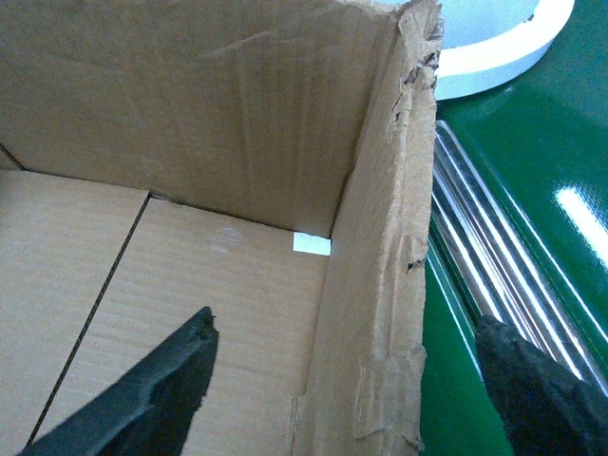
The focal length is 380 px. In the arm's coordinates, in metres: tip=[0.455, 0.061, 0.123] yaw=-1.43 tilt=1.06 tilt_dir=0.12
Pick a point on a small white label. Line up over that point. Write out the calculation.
Small white label: at (313, 243)
Going straight down, the gripper lands at: (315, 394)
Gap right in the picture ≈ -0.002 m
Gap up in the picture ≈ 0.115 m
Picture right, in the arm's axes = (cos(yaw), sin(yaw)) = (cos(-1.43), sin(-1.43)) = (0.140, -0.990)
Picture up, in the arm's axes = (-sin(yaw), cos(yaw)) = (0.990, 0.140)
Move = gap right × picture right + gap up × picture up = -0.002 × (0.140, -0.990) + 0.115 × (0.990, 0.140) = (0.114, 0.018) m
Goal = tip + move = (0.455, 0.061) + (0.114, 0.018) = (0.569, 0.079) m
Length of the move = √(0.114² + 0.018²) = 0.115 m
Lined up before moving (within 0.02 m)? 0.115 ≥ 0.02, so no
